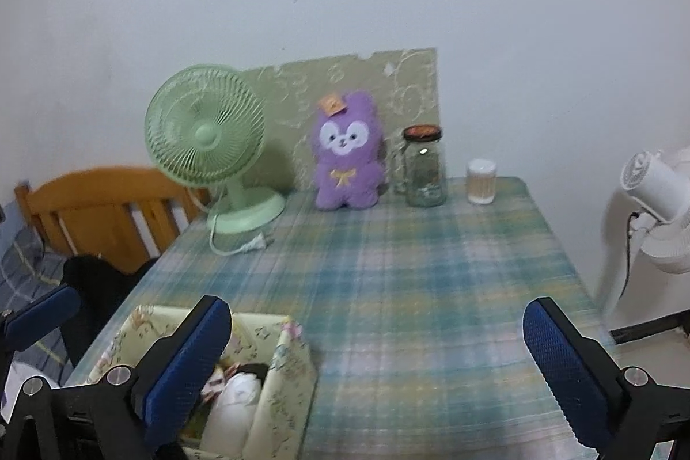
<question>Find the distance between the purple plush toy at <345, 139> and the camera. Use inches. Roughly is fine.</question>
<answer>The distance between the lens and the purple plush toy at <345, 139> is 26 in.</answer>
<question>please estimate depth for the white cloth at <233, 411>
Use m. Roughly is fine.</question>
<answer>From where the picture was taken, the white cloth at <233, 411> is about 0.24 m away.</answer>
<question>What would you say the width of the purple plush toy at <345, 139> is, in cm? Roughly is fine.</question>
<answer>The purple plush toy at <345, 139> measures 13 cm across.</answer>
